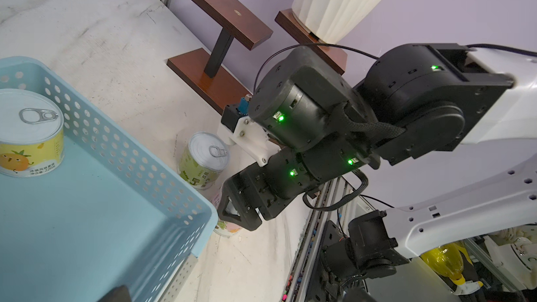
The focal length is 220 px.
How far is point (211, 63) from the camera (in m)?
0.55
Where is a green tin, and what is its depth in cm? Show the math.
Location: (204, 161)
Endpoints: (185, 147), (220, 173)
Size in the image = √((220 − 185)² + (173 − 147)²) = 44 px
Real size ≈ 6.8 cm
Distance = focal length × real size / size in the image = 220 × 6.8 / 44 = 34.0 cm
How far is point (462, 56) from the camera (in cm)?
19.0
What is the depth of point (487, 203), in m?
0.28
